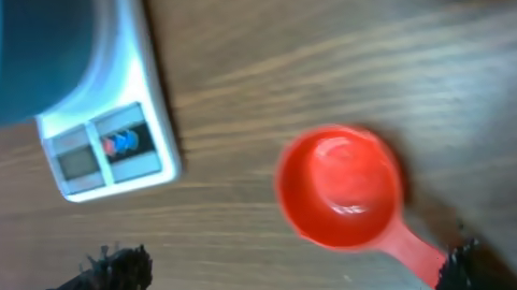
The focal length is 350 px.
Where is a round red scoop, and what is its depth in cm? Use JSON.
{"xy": [340, 191], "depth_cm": 18.7}
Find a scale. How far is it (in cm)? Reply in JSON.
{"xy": [109, 143], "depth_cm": 27.9}
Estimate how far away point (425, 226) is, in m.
0.184
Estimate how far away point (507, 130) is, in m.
0.161
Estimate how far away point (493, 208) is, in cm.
16.7
